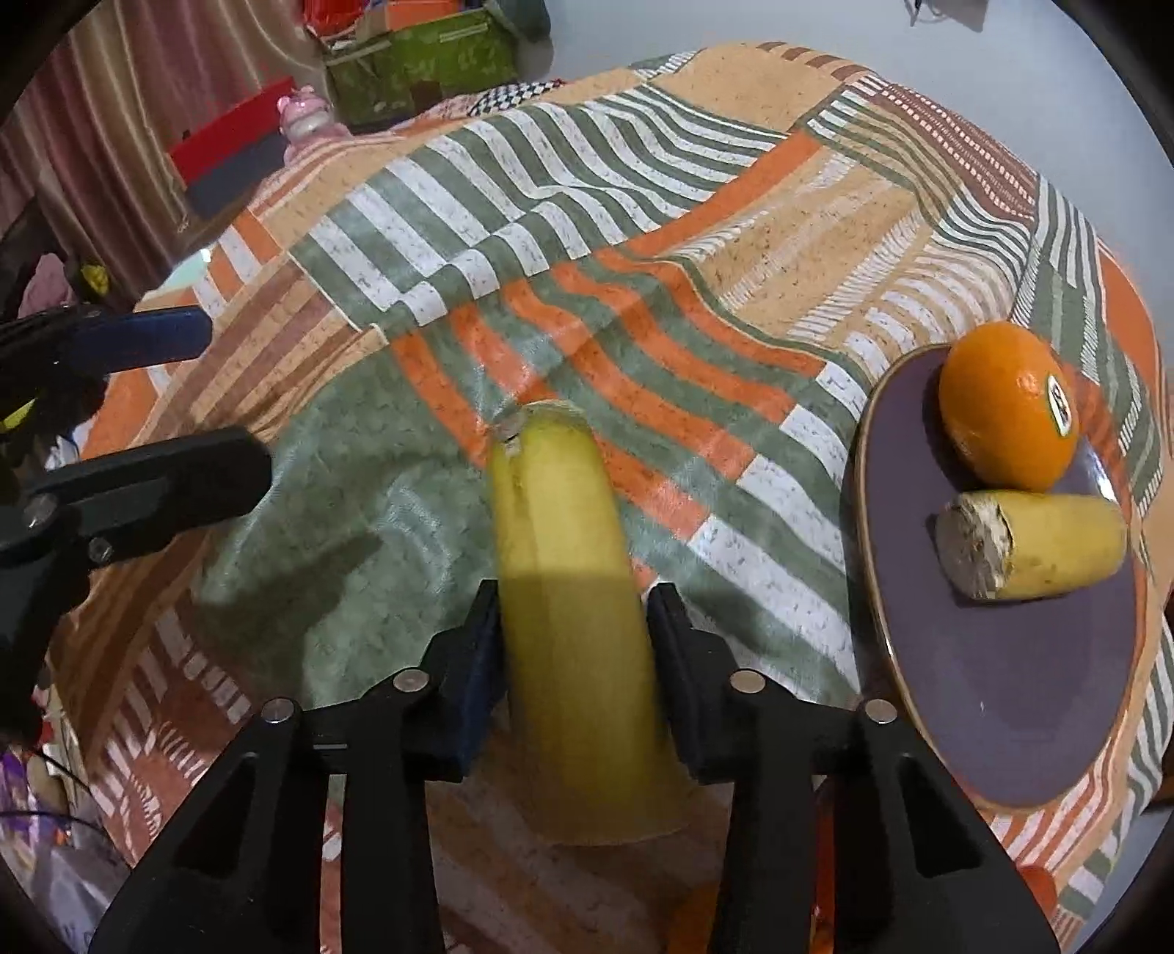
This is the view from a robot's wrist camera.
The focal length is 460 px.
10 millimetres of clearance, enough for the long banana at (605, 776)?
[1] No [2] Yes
1
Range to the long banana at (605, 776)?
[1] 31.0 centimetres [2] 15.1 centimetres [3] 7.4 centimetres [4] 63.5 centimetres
3
